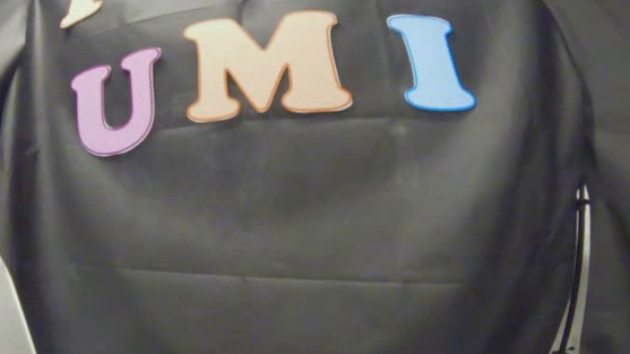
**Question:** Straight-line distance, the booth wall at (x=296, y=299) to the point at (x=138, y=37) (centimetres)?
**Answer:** 81.3

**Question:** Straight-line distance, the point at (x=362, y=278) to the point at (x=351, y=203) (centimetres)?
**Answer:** 16.0

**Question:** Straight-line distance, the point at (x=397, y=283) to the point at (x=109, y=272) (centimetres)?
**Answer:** 59.1

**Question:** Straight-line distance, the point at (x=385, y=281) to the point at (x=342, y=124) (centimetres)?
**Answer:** 34.7

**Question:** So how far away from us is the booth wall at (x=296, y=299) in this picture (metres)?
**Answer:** 0.632

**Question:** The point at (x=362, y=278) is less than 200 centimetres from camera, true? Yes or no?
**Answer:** yes

